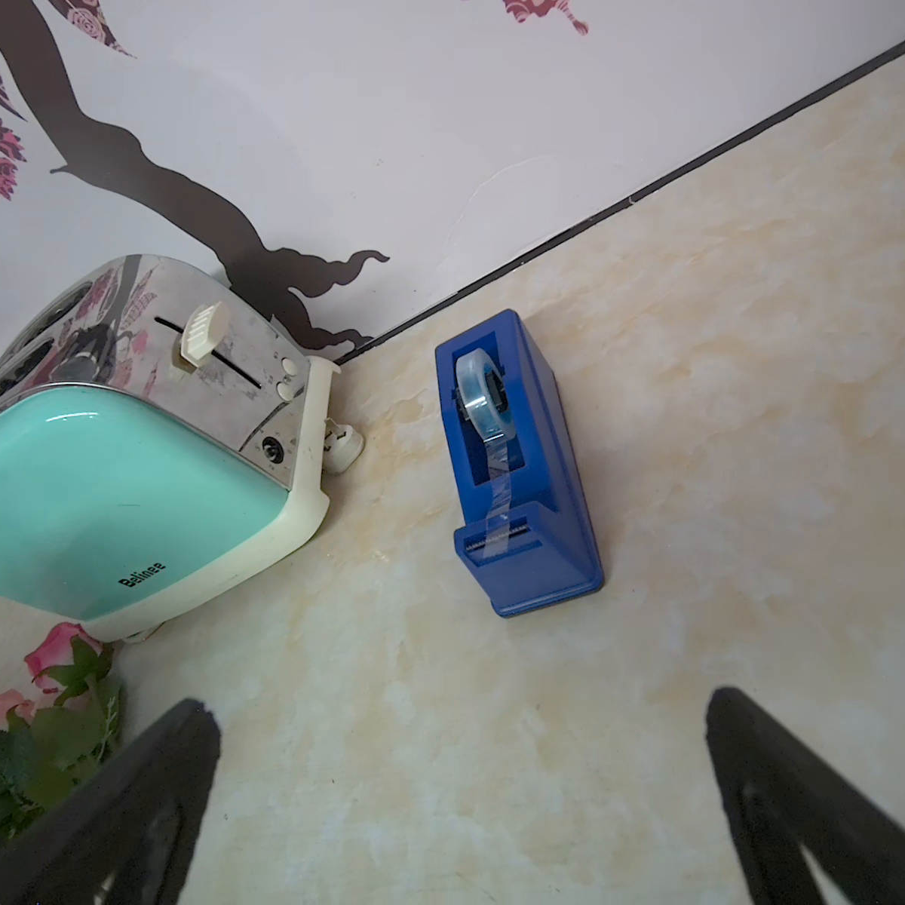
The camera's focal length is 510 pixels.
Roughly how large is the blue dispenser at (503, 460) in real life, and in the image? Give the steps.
Physical size ≈ 15.9 cm
Edge pixels: (471, 328), (540, 606)
Apparent size = sqrt((540 - 471)^2 + (606 - 328)^2) = 286 px
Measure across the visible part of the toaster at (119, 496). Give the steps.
Physical size ≈ 27.2 cm
Edge pixels: (40, 607), (253, 310)
Apparent size = sqrt((253 - 40)^2 + (607 - 310)^2) = 365 px
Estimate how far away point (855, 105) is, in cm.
35.4
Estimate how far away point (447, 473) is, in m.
0.367
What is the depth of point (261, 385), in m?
0.383
